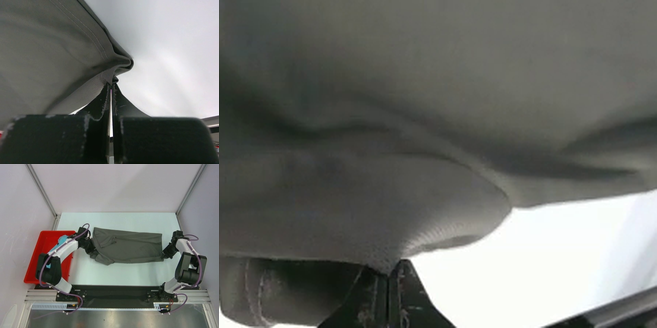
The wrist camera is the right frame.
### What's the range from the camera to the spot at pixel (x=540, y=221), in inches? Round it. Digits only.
14

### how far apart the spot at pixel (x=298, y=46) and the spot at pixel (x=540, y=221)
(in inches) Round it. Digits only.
8

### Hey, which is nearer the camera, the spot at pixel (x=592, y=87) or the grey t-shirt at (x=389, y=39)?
grey t-shirt at (x=389, y=39)

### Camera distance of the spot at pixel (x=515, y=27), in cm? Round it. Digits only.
25

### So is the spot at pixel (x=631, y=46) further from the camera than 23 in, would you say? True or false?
false

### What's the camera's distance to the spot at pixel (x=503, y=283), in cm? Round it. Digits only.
38

